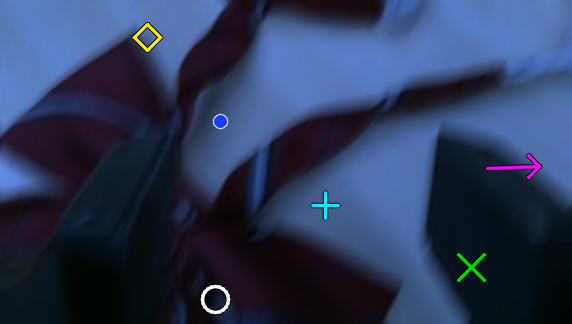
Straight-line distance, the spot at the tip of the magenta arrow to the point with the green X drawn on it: 10 cm.
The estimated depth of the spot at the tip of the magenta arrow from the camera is 18 cm.
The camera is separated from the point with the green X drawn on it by 9 cm.
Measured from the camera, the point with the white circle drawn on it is 16 cm away.
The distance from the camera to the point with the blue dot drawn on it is 18 cm.
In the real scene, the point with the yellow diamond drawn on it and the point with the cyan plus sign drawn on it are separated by 9 cm, point to point.
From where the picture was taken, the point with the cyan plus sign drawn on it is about 18 cm away.
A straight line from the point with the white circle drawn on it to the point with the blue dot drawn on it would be 6 cm long.
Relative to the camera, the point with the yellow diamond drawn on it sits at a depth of 19 cm.
